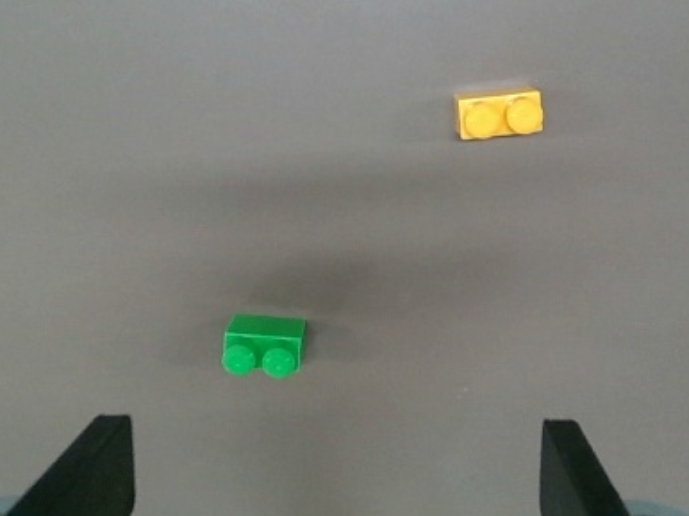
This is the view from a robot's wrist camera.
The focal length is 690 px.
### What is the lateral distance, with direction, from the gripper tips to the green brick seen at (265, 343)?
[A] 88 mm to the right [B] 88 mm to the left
[B]

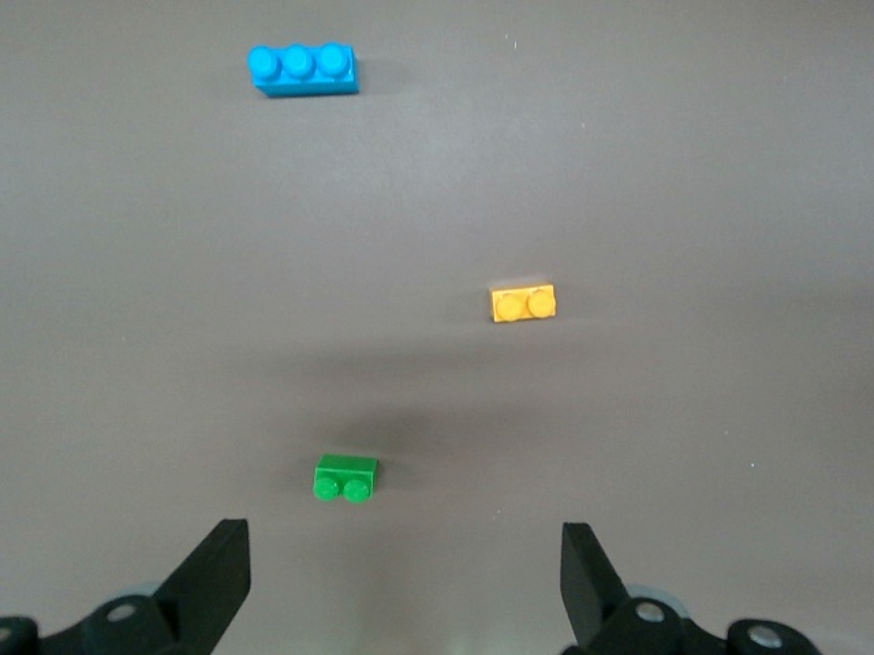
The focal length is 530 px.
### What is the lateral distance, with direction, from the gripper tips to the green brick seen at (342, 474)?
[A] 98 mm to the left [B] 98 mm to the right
[A]

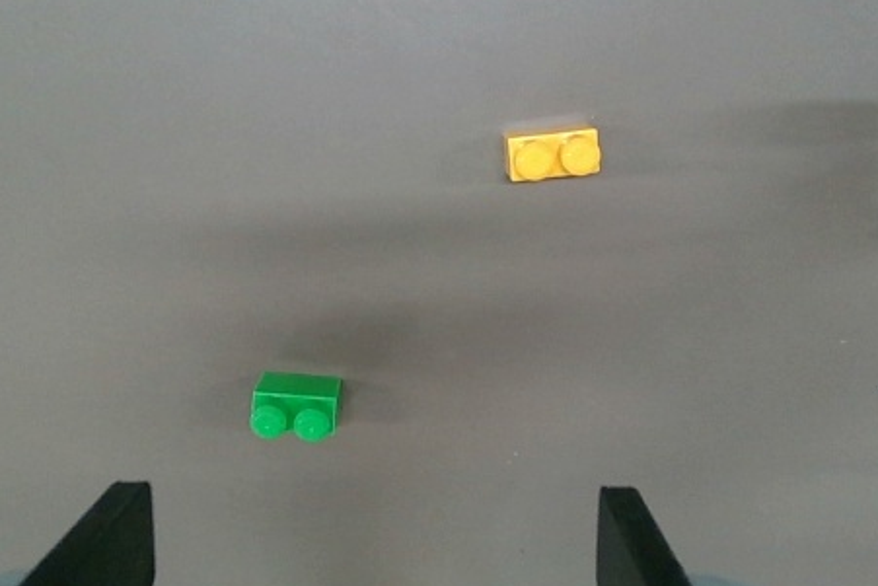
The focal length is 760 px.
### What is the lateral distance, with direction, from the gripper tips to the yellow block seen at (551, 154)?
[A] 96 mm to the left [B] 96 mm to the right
[B]

